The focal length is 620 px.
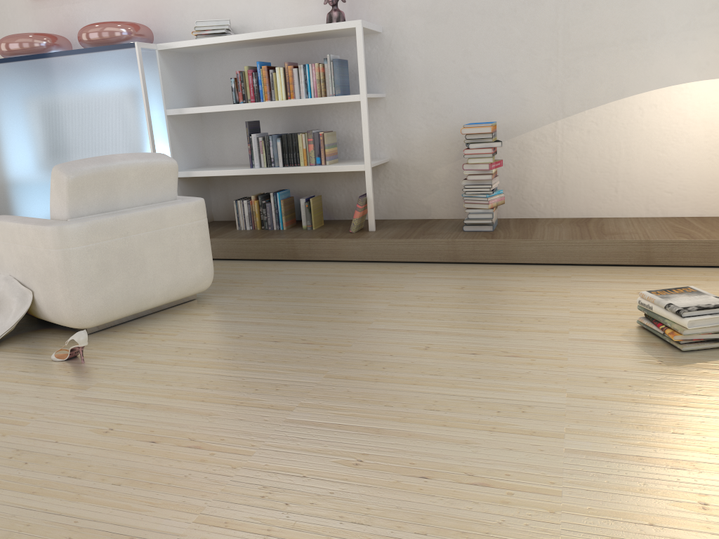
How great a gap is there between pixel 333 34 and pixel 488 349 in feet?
8.92

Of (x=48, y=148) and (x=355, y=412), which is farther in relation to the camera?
(x=48, y=148)

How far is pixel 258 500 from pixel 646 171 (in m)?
3.52

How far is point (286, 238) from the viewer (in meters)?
4.34

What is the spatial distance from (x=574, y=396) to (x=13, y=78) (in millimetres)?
4685

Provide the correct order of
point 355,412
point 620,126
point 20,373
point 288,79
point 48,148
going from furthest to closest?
point 48,148, point 288,79, point 620,126, point 20,373, point 355,412

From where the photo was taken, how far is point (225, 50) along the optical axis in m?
4.87

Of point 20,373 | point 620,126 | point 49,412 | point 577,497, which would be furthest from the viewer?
point 620,126

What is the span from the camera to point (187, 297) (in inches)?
140

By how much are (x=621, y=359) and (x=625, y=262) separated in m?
1.42

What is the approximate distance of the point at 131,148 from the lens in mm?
4579

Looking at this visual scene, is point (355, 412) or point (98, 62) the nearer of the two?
point (355, 412)

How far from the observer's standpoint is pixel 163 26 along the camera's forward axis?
4.99m

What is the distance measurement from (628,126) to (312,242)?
2.23 m

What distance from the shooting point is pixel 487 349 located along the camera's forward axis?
2.58 m

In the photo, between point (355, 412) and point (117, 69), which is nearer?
point (355, 412)

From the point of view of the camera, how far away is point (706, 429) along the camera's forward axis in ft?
6.12

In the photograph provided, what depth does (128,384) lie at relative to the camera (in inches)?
97.9

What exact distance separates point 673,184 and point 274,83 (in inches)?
110

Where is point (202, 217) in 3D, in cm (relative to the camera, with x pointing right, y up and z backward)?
(-87, 29, -346)

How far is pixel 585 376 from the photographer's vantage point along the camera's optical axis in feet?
7.46

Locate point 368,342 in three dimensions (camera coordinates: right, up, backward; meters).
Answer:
(0.04, -0.32, -2.76)

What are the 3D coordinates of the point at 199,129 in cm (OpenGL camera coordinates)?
(-131, 114, -507)
